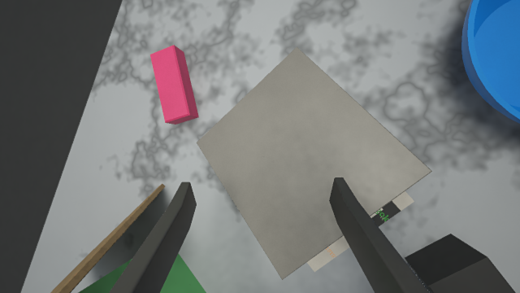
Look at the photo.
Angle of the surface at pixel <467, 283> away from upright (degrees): 90°
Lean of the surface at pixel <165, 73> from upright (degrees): 90°
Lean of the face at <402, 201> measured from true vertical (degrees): 90°
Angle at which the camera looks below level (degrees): 77°
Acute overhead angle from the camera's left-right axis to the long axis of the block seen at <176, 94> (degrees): 76°
